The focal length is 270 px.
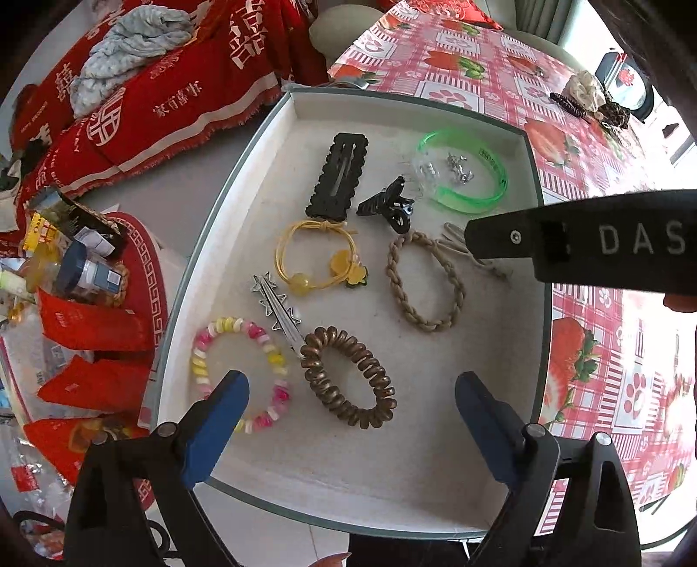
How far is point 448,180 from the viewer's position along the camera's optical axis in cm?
17.7

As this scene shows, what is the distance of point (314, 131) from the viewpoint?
201 mm

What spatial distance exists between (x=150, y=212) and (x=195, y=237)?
13.59 inches

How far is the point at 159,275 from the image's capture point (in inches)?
15.88

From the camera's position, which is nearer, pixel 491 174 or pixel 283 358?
pixel 283 358

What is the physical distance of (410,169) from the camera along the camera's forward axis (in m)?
0.183

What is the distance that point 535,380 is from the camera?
118 mm

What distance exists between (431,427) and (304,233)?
14.3cm

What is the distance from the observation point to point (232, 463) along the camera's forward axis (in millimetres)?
130

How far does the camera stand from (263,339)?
5.92 inches

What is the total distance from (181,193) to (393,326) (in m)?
1.089

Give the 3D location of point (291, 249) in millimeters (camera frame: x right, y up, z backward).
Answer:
(-38, 31, -168)

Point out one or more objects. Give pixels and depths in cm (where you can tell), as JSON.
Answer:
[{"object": "coil tie", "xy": [348, 374]}, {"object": "tray", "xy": [304, 100], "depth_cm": 18.8}]

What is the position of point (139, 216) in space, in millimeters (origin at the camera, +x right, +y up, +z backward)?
(-922, 354, -858)

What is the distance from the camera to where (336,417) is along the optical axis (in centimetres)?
14.1

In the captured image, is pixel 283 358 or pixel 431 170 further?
pixel 431 170

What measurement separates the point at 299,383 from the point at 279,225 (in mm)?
105
